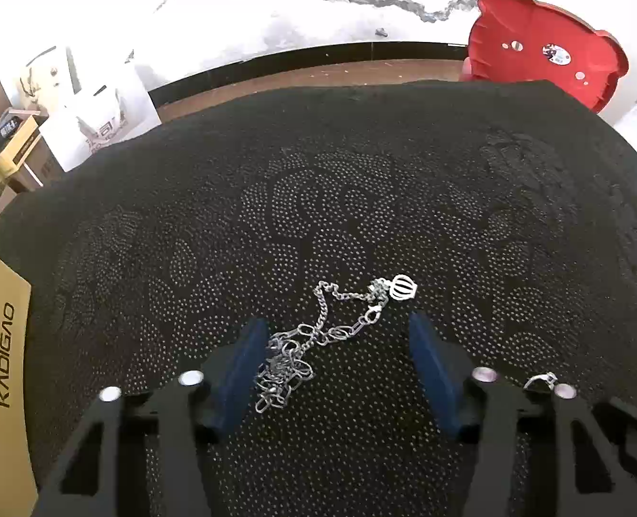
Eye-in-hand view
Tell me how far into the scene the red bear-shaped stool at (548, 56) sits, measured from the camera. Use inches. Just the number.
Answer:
12.1
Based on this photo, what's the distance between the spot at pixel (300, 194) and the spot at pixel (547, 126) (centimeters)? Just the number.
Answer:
25.0
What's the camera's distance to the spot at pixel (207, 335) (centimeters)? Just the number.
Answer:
12.8
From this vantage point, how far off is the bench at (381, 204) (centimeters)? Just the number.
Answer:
15.8
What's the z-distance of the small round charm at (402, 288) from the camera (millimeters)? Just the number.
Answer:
131
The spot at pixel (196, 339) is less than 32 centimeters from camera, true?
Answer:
Yes.
